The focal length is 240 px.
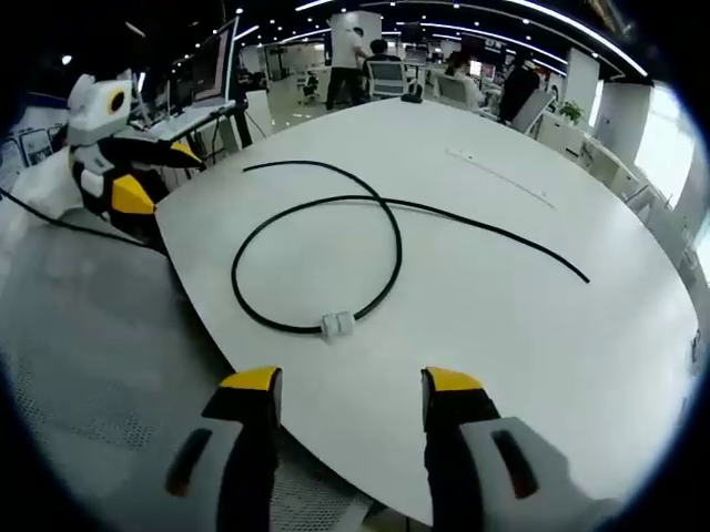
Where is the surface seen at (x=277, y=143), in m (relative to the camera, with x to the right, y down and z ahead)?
(-0.205, -0.322, 0.533)

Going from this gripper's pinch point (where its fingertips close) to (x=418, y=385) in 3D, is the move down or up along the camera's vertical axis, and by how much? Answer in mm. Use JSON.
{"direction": "down", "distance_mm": 48}

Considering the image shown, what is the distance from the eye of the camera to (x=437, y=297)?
9.58 inches

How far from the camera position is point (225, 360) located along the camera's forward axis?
225 mm

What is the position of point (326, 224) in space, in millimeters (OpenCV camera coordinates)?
(-40, -57, 321)

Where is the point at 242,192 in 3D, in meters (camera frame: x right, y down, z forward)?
(-0.215, -0.139, 0.393)

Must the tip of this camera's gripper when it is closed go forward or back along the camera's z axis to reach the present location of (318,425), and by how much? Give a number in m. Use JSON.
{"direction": "forward", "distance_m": 0.041}

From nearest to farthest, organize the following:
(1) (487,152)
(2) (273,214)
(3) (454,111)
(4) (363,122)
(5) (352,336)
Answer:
(5) (352,336)
(2) (273,214)
(1) (487,152)
(4) (363,122)
(3) (454,111)

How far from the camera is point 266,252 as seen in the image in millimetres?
293

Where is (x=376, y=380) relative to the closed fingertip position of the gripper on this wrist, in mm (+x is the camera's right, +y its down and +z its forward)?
(15, 43, 66)

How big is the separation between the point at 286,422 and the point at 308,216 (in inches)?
10.64

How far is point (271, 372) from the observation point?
0.096 metres

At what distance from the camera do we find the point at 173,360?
16.8 cm

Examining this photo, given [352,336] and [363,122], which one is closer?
[352,336]

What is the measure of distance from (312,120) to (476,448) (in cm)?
82.0

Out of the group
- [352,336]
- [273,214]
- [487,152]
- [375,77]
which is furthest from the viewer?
[375,77]

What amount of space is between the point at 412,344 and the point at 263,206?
30.6 cm

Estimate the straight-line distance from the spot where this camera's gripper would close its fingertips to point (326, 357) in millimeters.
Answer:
91

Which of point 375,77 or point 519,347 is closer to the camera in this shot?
point 519,347

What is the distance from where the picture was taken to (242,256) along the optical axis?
0.952 ft

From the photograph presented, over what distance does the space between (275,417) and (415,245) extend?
0.841 feet

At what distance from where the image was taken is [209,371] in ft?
0.649

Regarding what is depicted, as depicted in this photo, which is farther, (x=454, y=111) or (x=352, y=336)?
(x=454, y=111)

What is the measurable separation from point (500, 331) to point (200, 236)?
0.446 m

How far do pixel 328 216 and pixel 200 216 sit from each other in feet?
0.826

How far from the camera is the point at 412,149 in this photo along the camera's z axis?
47.9 centimetres

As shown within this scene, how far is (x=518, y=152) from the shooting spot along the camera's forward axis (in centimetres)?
52.7
